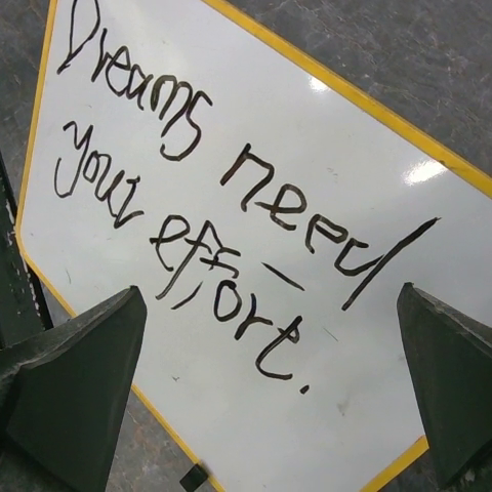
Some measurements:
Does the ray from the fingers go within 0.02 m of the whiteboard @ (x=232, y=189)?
No

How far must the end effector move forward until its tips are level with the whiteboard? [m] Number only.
0.099

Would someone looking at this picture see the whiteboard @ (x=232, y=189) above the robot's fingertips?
Yes

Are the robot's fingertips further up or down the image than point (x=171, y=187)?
Down

